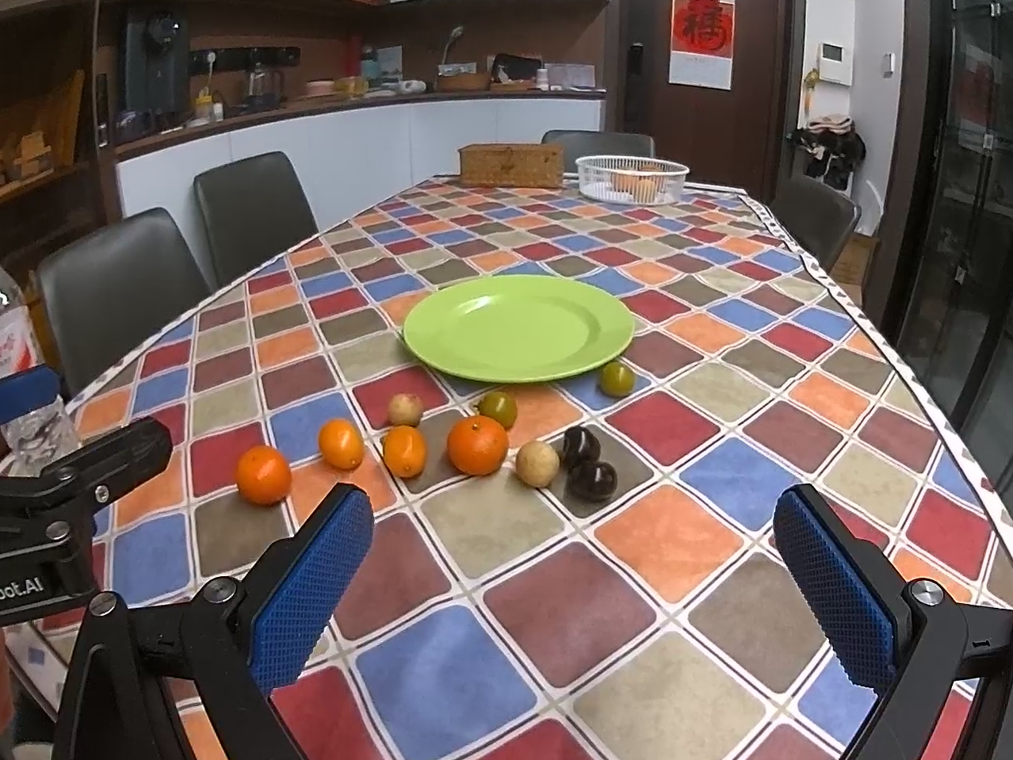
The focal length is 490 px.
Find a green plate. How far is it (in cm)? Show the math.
Location: (507, 329)
Edge pixels: (403, 329), (633, 329)
Apparent size = 633 - 403 = 230 px
Actual size: about 21.6 cm
Distance = focal length * actual size / apparent size = 490 * 21.6 / 230 = 46.0 cm
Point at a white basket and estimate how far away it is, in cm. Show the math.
Location: (608, 179)
Edge pixels: (578, 176), (683, 184)
Apparent size = sqrt((683 - 578)^2 + (184 - 176)^2) = 105 px
Actual size: about 23.1 cm
Distance = focal length * actual size / apparent size = 490 * 23.1 / 105 = 107.8 cm
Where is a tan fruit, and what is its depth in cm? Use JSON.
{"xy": [537, 458], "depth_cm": 29.2}
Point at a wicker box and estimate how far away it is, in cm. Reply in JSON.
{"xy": [485, 165], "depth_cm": 112.3}
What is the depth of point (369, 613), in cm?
20.7
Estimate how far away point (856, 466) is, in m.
0.315
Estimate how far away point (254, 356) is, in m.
0.423
